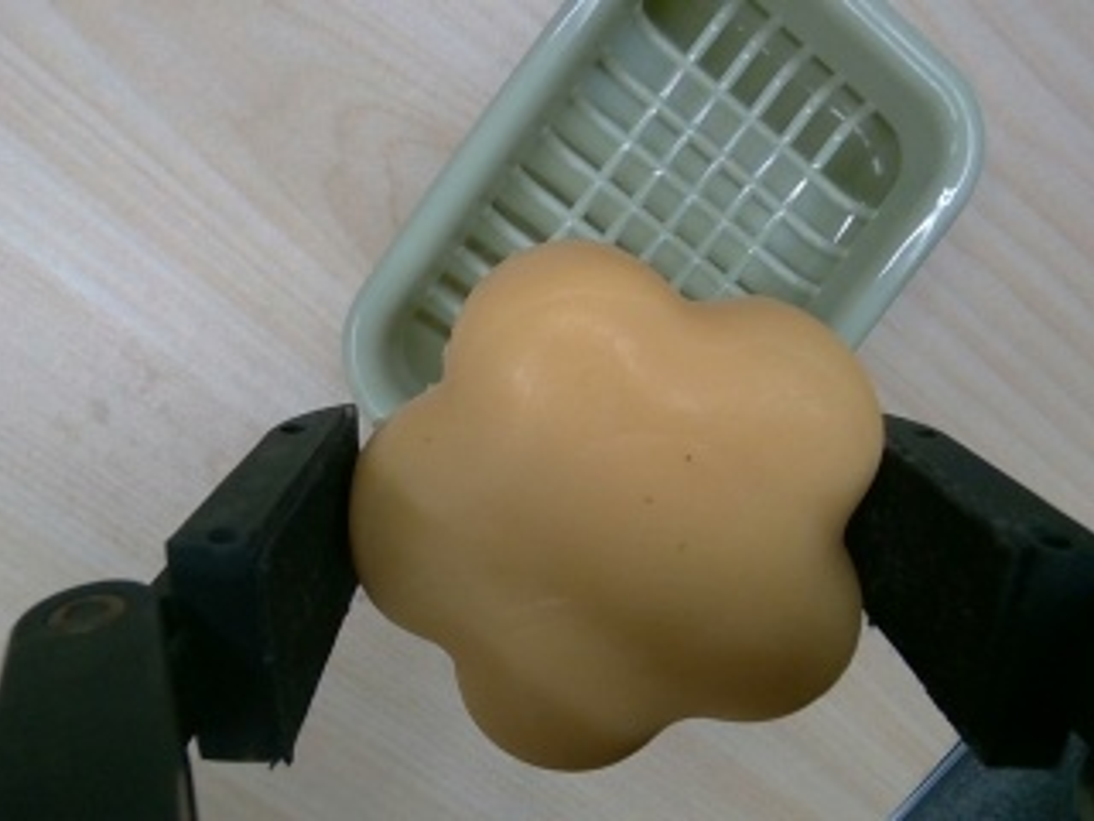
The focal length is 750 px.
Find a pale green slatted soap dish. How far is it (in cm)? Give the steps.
Pixel: (733, 135)
Edge pixels: (409, 222), (980, 129)
Size in the image = sqrt((980 - 409)**2 + (222 - 129)**2) = 579 px
Physical size ~ 11.4 cm
Distance = focal length * physical size / size in the image = 750 * 11.4 / 579 = 14.8 cm
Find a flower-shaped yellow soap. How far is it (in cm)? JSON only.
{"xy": [610, 487], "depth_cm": 6.9}
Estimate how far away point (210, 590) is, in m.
0.064
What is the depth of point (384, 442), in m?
0.079
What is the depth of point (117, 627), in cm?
6.2
